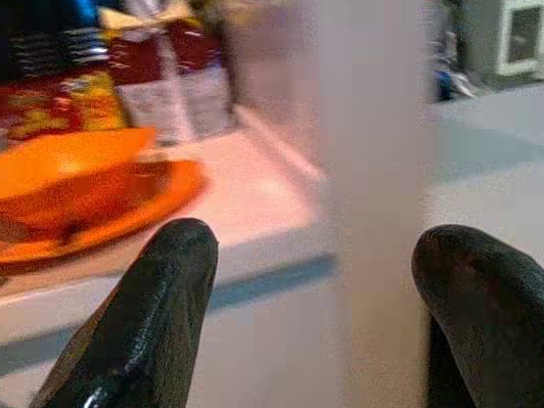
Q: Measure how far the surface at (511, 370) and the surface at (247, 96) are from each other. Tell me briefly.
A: The surface at (511, 370) and the surface at (247, 96) sit about 521 mm from each other.
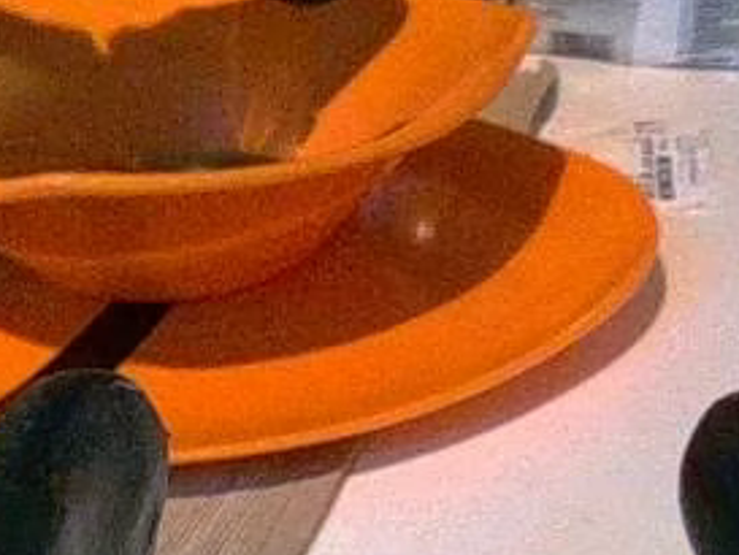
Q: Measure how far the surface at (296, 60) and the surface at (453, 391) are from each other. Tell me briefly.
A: The surface at (296, 60) and the surface at (453, 391) sit about 144 mm from each other.
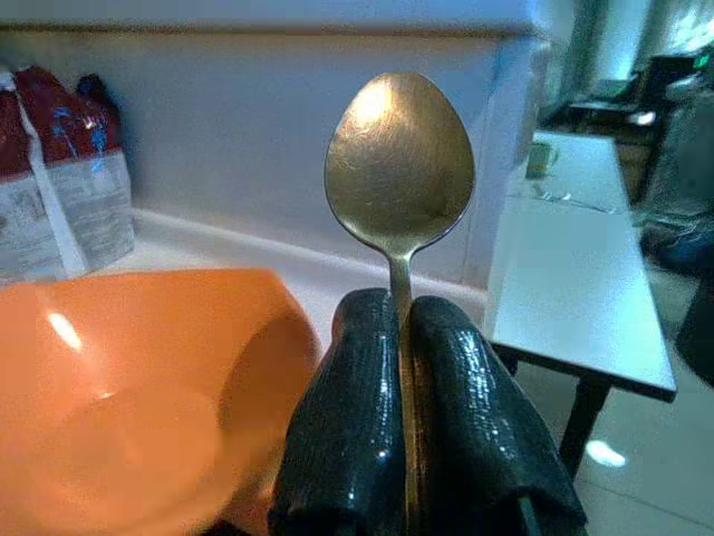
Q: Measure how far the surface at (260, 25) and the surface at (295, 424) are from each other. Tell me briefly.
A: The surface at (260, 25) and the surface at (295, 424) sit about 282 mm from each other.
